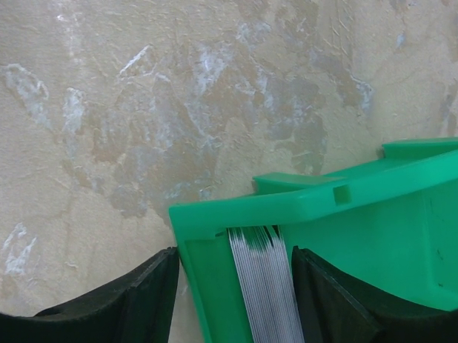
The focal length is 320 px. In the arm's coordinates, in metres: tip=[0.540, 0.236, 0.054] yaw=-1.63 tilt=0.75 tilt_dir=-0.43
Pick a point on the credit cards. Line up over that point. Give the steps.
Credit cards: at (267, 297)
Going straight down, the gripper lands at: (234, 260)
Error right in the image ≈ 0.008 m
Error up in the image ≈ -0.011 m
Image right, in the arm's axes = (cos(yaw), sin(yaw)) = (cos(-1.63), sin(-1.63)) = (-0.059, -0.998)
Image up, in the arm's axes = (-sin(yaw), cos(yaw)) = (0.998, -0.059)
Move = error right · image right + error up · image up = 0.008 · (-0.059, -0.998) + (-0.011) · (0.998, -0.059) = (-0.011, -0.007) m
Goal = tip + move = (0.540, 0.236) + (-0.011, -0.007) = (0.529, 0.229) m
Distance to move = √((-0.011)² + (-0.007)²) = 0.013 m
Lined up to begin with (within 0.02 m)? 0.013 < 0.02, so yes
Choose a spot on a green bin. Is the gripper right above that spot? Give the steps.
Green bin: at (439, 223)
Going straight down, the gripper lands at: (234, 260)
Error right in the image ≈ 0.150 m
Error up in the image ≈ 0.005 m
Image right, in the arm's axes = (cos(yaw), sin(yaw)) = (cos(-1.63), sin(-1.63)) = (-0.059, -0.998)
Image up, in the arm's axes = (-sin(yaw), cos(yaw)) = (0.998, -0.059)
Move = error right · image right + error up · image up = 0.150 · (-0.059, -0.998) + 0.005 · (0.998, -0.059) = (-0.004, -0.150) m
Goal = tip + move = (0.540, 0.236) + (-0.004, -0.150) = (0.536, 0.086) m
Distance to move = √((-0.004)² + (-0.150)²) = 0.150 m
Lined up (within 0.02 m)? 0.150 ≥ 0.02, so no
